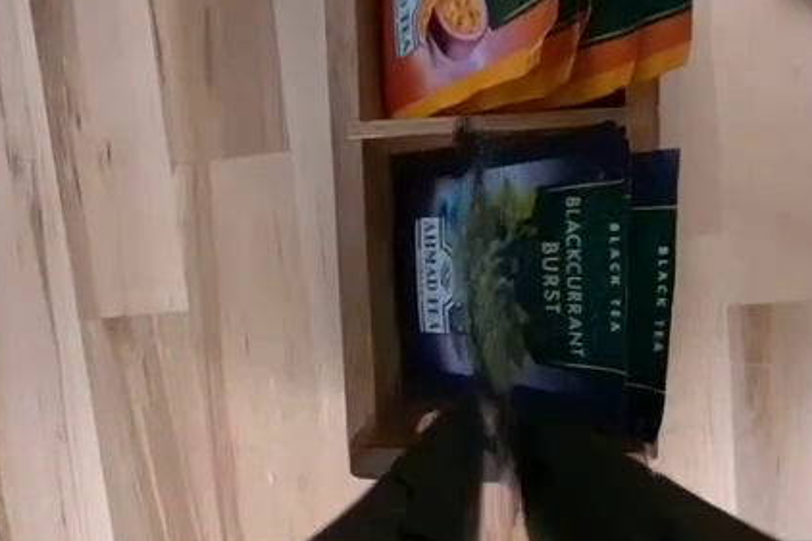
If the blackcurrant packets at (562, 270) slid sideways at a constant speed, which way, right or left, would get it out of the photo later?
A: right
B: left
B
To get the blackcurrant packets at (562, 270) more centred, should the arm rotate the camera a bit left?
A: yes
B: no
B
